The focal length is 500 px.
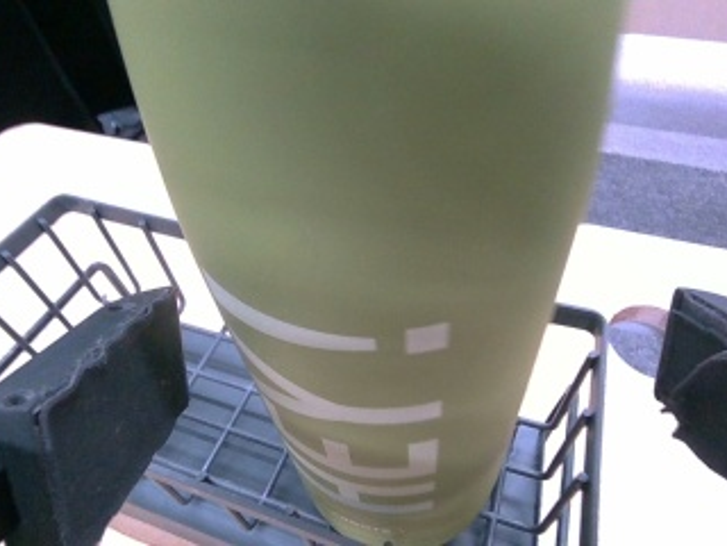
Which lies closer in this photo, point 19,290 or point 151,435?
point 151,435

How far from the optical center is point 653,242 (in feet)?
1.032

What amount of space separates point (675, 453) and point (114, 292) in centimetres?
33.1

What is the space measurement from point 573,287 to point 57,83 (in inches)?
51.50

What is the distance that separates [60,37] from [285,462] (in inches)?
52.66

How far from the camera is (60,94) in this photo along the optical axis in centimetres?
119.0

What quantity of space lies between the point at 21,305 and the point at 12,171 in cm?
16.0

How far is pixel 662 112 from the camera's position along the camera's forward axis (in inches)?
57.03

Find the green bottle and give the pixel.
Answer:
(375, 228)

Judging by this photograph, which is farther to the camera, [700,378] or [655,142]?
[655,142]

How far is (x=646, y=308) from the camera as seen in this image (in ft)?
0.925

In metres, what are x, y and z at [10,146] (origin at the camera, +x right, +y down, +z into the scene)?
(-0.313, -0.112, 0.445)

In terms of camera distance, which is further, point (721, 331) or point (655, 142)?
point (655, 142)

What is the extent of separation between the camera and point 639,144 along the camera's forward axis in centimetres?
146.7

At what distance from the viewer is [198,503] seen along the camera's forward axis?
19.0cm

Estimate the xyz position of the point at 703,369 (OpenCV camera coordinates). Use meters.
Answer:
(0.052, 0.015, 0.074)

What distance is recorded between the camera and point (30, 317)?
31.7cm

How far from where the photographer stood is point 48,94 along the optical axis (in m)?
1.160
